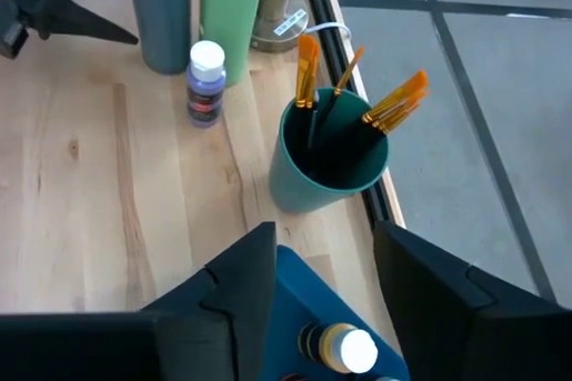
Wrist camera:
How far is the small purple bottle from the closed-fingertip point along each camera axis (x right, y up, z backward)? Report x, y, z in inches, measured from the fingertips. (-3.4, 4.1, -7.3)
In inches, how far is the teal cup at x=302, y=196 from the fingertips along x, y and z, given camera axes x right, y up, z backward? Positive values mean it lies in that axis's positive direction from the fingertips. (-0.3, 0.2, -7.1)
